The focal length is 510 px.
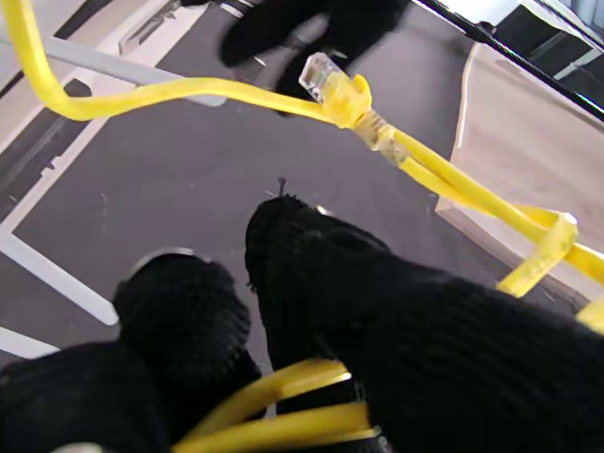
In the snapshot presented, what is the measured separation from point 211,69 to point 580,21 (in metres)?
1.406

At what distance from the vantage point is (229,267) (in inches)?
22.89

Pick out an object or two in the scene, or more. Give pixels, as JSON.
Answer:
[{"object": "cable", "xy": [283, 425]}, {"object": "plug", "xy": [325, 79]}]

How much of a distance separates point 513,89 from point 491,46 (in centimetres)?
11.1

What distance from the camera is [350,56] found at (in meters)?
0.211

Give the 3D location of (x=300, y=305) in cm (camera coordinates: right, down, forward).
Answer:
(-0.1, 1.3, 8.2)

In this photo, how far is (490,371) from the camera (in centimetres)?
5.7

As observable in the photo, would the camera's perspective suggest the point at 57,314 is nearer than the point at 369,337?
No

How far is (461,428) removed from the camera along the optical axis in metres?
0.057

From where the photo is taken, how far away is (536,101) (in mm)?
1080

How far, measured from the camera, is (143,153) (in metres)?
0.593

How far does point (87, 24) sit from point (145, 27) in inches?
3.29

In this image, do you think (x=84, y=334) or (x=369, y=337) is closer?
(x=369, y=337)

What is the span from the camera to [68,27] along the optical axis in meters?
0.589

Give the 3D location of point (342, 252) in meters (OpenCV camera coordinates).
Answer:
(0.006, 0.004, 0.081)

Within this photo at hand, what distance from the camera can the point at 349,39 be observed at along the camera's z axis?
0.677 ft

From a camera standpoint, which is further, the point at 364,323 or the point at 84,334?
the point at 84,334
